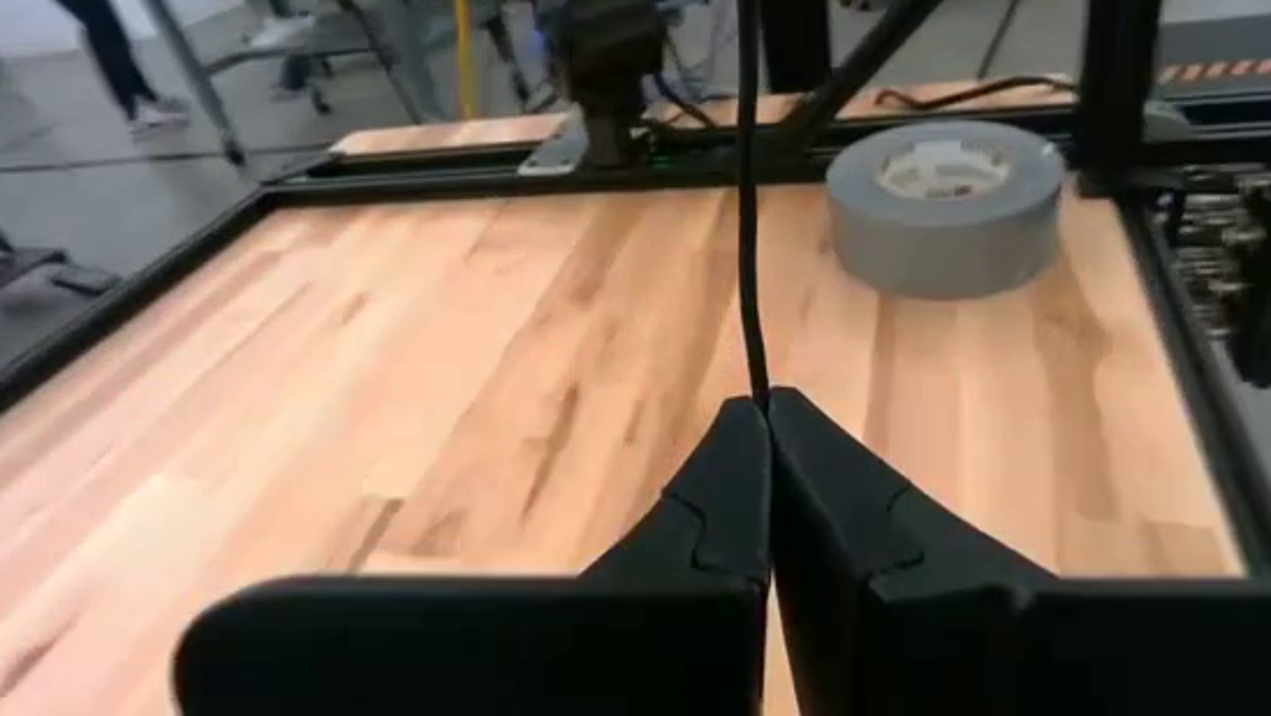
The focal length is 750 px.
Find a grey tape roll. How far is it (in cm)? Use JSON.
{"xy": [945, 205], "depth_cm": 43.2}
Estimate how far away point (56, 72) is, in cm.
510.7
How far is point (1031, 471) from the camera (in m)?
0.333
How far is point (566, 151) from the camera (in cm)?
66.8
